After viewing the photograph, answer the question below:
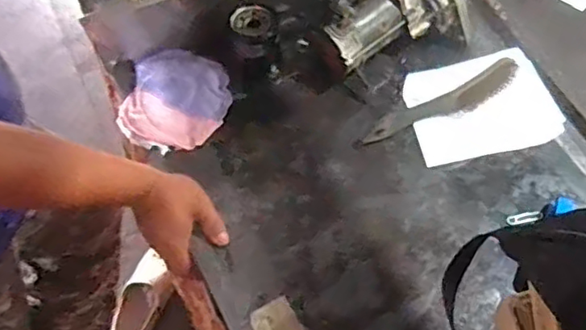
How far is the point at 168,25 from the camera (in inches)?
33.56

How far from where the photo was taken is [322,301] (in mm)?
709

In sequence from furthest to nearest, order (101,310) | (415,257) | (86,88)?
(86,88) → (101,310) → (415,257)

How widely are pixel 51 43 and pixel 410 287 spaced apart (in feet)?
5.064

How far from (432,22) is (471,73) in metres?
0.091

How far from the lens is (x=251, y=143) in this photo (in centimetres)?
82.3

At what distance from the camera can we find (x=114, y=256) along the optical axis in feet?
3.996

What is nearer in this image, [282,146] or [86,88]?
[282,146]

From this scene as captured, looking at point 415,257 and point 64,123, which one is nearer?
point 415,257

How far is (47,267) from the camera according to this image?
1.177m

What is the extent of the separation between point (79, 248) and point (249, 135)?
1.423 ft

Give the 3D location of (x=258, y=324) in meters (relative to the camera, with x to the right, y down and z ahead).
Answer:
(-0.033, 0.177, 0.702)

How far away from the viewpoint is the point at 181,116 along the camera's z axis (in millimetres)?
831

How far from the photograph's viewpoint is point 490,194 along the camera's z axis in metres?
0.747

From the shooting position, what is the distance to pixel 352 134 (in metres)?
0.808

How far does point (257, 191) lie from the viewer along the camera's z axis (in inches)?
30.96

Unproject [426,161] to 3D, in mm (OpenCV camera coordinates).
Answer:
(179, -4, 778)

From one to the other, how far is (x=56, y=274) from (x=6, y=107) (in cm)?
47.9

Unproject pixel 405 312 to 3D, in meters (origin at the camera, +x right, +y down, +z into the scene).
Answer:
(0.130, 0.167, 0.681)

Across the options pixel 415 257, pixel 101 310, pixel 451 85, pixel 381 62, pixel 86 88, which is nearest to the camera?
pixel 415 257

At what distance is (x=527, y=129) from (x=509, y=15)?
0.209 meters

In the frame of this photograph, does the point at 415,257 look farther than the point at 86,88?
No

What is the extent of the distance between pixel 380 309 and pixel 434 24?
1.327ft
